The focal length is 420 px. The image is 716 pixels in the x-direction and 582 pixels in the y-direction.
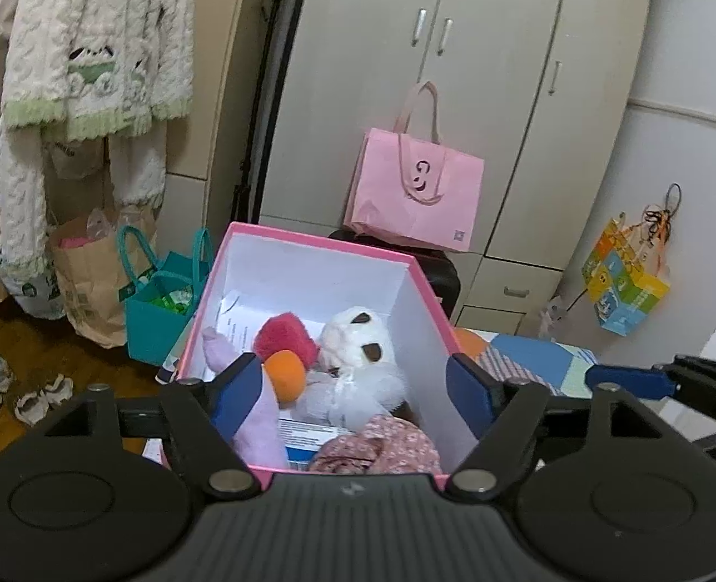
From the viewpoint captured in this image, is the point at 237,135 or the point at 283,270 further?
the point at 237,135

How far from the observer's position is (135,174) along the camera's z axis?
102.9 centimetres

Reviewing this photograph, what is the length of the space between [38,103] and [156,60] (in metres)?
0.406

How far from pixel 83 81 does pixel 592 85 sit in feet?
4.407

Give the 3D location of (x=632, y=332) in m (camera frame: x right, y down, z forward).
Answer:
(0.761, 0.126, 0.965)

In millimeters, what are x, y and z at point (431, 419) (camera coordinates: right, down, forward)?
(64, 113, 348)

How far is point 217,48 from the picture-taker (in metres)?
0.964

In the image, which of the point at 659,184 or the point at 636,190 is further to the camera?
the point at 636,190

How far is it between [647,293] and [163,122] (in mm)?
1386

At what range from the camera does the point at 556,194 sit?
118.8 centimetres

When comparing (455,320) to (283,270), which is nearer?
(283,270)

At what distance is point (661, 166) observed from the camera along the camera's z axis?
929 mm

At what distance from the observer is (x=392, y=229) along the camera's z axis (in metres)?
1.018

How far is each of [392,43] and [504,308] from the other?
94.4cm

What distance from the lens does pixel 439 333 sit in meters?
0.365

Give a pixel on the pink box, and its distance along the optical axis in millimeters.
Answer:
[289, 243], 435 millimeters

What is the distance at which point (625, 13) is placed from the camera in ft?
2.865

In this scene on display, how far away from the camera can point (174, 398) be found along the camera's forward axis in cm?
8.7
